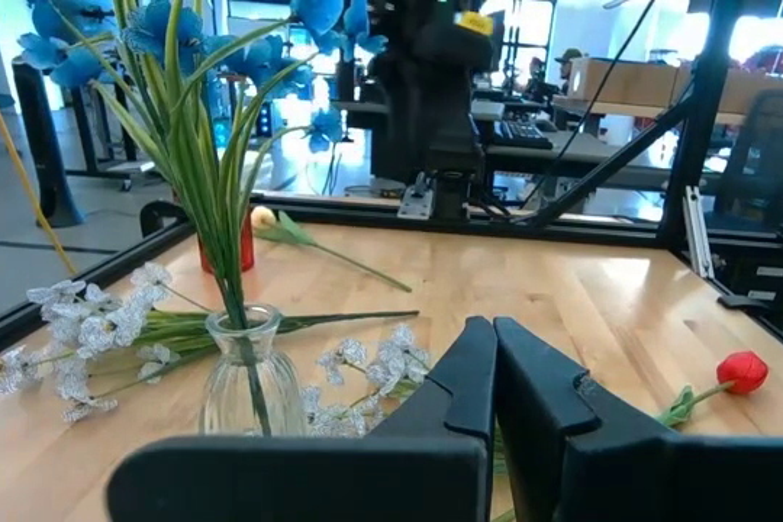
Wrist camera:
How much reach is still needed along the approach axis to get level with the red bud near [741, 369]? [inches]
Close to 10in.

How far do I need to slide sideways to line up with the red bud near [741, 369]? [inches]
About 9in to the right, I think.

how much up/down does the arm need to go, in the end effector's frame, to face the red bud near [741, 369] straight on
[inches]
Jog 6in down.

